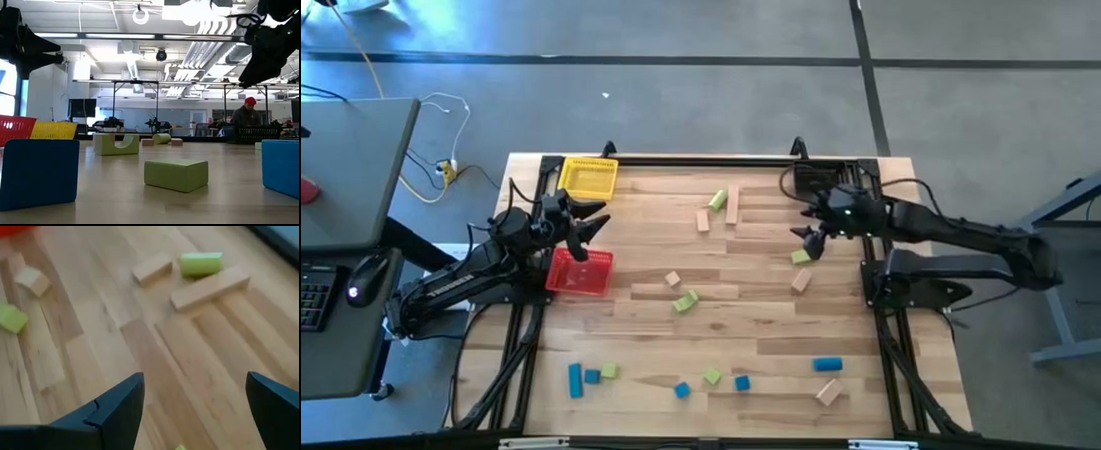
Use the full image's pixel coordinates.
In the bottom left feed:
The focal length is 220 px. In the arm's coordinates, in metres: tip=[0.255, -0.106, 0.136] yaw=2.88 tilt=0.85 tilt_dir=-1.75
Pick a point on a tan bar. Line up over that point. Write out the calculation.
Tan bar: pixel (209, 288)
Where the gripper would land: (198, 422)
Offset right in the picture ~ 0.024 m
Offset up in the picture ~ 0.178 m
Picture right, in the arm's axes = (cos(yaw), sin(yaw)) = (cos(2.88), sin(2.88)) = (-0.966, 0.259)
Picture up, in the arm's axes = (-sin(yaw), cos(yaw)) = (-0.259, -0.966)
Move = offset right * picture right + offset up * picture up = 0.024 * (-0.966, 0.259) + 0.178 * (-0.259, -0.966) = (-0.069, -0.166) m
New position = tip + move = (0.255, -0.106) + (-0.069, -0.166) = (0.186, -0.272) m
Distance to move = sqrt((-0.069)**2 + (-0.166)**2) = 0.180 m
Already lined up (within 0.02 m)? 0.180 >= 0.02, so no
